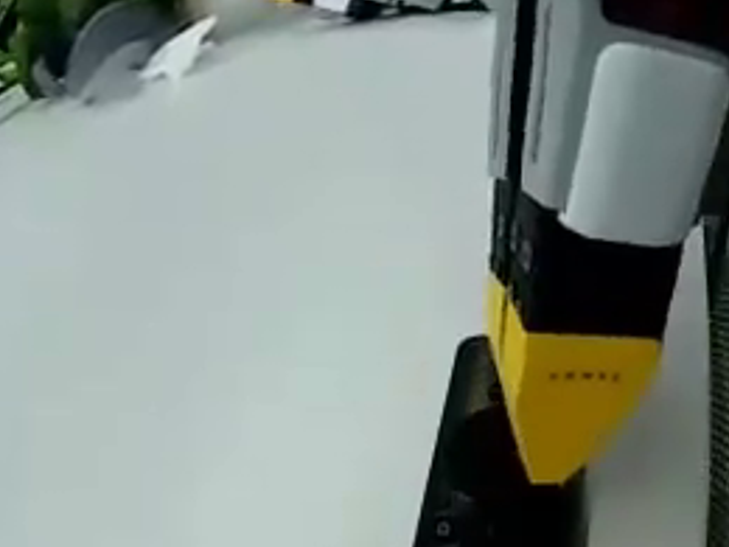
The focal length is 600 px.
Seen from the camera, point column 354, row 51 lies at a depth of 18.5 in.
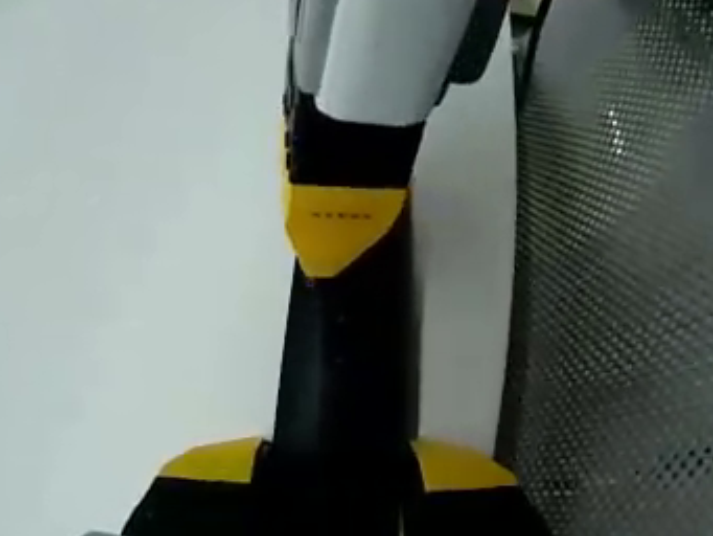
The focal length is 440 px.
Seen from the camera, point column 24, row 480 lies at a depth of 4.5 in.
